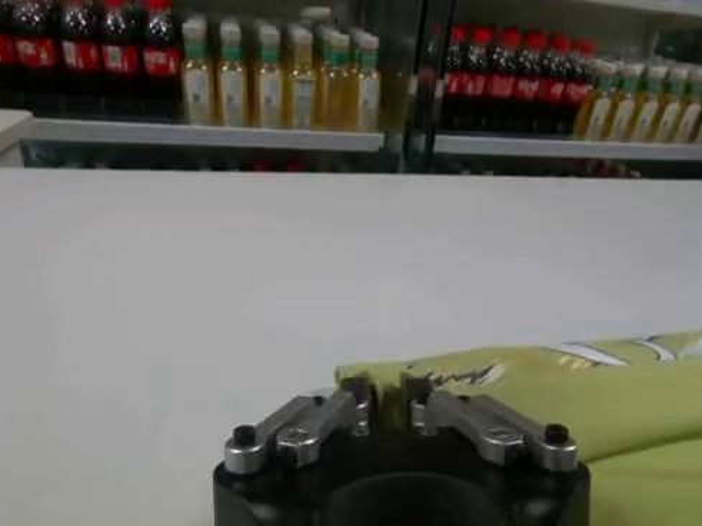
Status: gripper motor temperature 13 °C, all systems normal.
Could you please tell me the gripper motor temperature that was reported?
The reported gripper motor temperature is 13 °C.
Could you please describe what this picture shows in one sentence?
A robotic gripper is holding or touching a yellow-green piece of fabric on a white surface, with shelves of bottled drinks in the background.
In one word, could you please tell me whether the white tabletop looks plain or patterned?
Plain
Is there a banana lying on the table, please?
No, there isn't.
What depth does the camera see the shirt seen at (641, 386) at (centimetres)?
approximately 25.3 cm
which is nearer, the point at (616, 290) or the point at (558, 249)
the point at (616, 290)
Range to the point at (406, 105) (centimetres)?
approximately 98.6 cm
